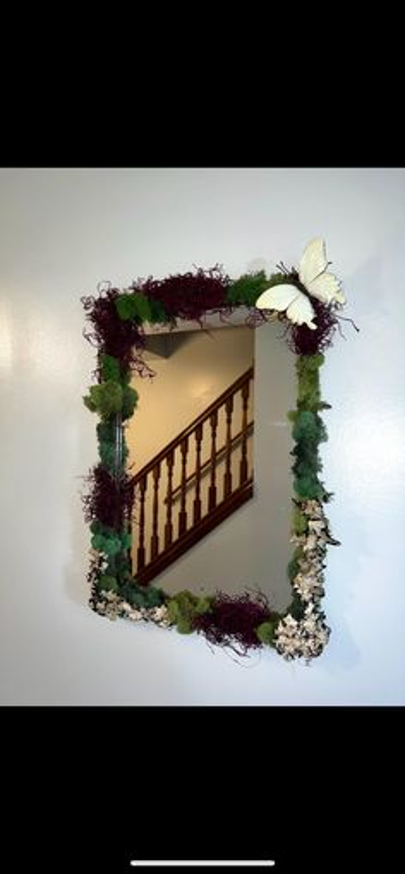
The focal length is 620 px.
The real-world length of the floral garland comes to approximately 50.6 cm.
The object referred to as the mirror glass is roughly 37.6 cm long.
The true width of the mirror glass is 22.1 cm.
